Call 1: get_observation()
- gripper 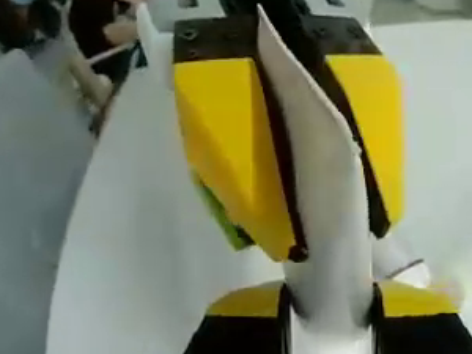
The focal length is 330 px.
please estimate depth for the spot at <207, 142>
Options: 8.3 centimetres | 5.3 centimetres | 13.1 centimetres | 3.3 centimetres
8.3 centimetres
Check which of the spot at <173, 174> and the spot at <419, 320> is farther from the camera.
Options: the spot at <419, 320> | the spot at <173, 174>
the spot at <173, 174>
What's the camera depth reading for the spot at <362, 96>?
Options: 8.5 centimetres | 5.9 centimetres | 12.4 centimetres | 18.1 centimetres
8.5 centimetres
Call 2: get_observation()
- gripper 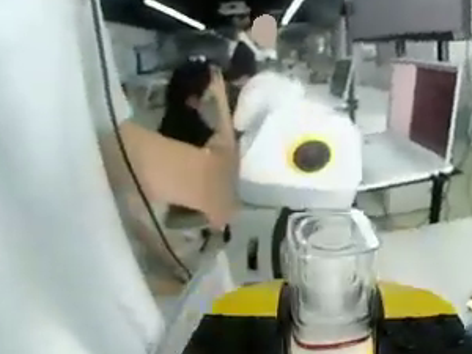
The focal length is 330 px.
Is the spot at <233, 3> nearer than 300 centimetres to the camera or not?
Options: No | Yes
No
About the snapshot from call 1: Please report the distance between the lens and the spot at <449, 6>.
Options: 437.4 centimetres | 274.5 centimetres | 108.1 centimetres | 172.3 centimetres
274.5 centimetres
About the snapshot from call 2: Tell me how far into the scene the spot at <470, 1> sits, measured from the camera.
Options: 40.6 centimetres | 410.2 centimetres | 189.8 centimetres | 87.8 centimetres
40.6 centimetres
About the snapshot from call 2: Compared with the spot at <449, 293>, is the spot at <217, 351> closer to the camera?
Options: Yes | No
Yes
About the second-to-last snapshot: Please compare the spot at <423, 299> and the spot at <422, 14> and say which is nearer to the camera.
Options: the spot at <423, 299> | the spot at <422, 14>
the spot at <423, 299>
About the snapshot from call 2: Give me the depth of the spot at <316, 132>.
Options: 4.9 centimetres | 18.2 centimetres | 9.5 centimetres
18.2 centimetres
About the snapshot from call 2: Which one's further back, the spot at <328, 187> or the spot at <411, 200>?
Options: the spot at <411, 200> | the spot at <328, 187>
the spot at <411, 200>
